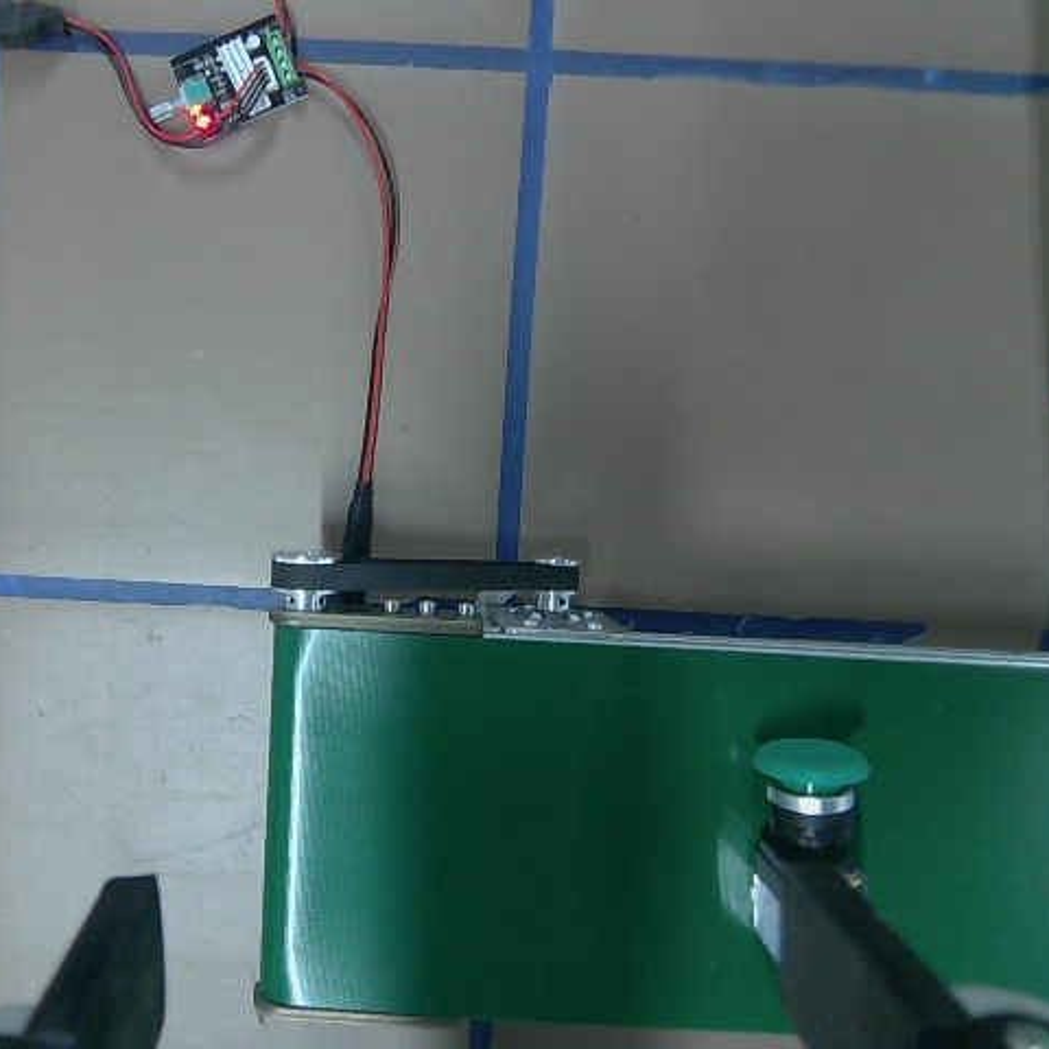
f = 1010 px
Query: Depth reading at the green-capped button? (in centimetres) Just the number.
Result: 36.6
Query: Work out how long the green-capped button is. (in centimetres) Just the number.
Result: 4.0
